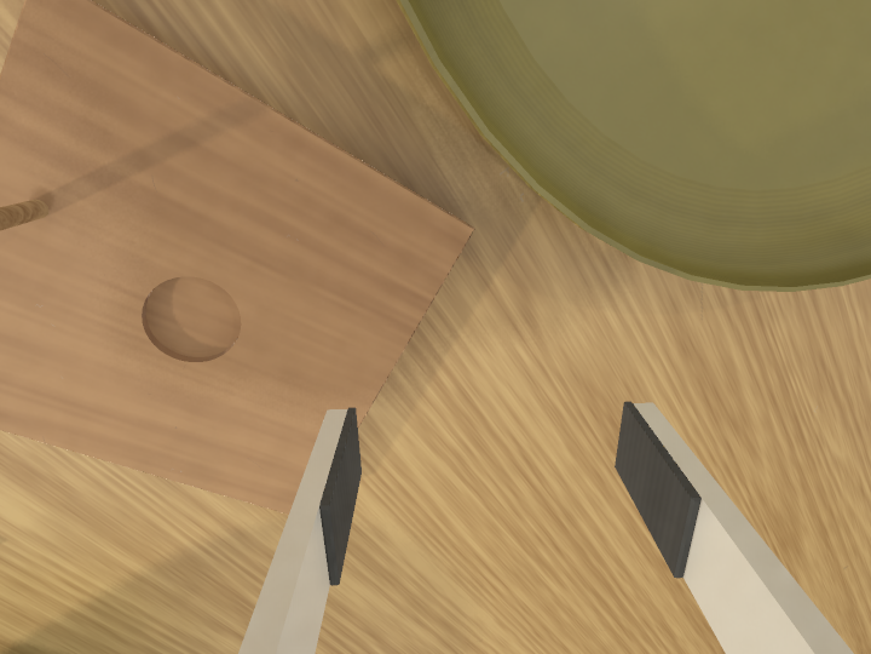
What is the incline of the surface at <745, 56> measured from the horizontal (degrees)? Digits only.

0

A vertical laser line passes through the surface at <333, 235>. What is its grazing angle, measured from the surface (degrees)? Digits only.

90

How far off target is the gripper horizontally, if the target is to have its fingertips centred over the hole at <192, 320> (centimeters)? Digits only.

6

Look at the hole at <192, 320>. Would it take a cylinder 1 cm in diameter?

Yes.

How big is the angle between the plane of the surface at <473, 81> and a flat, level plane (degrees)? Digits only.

36

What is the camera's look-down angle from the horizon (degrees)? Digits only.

66

